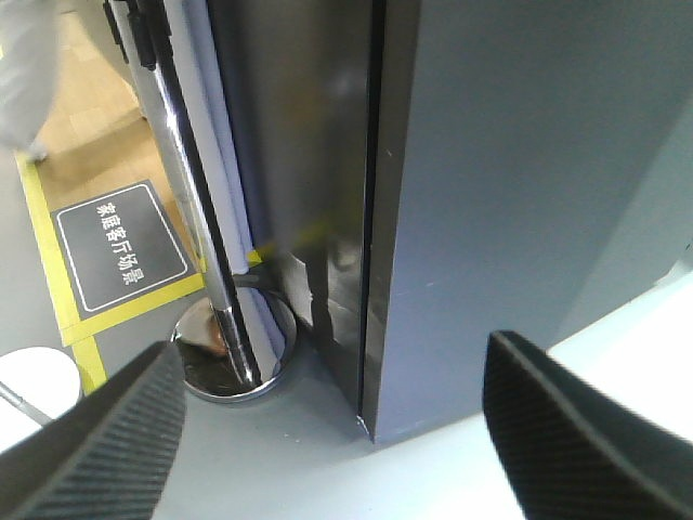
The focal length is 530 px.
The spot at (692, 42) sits 0.7 m from the camera.
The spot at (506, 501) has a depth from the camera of 1.1 m.
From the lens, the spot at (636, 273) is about 1.2 m away.
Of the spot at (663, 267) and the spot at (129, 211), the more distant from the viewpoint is the spot at (129, 211).
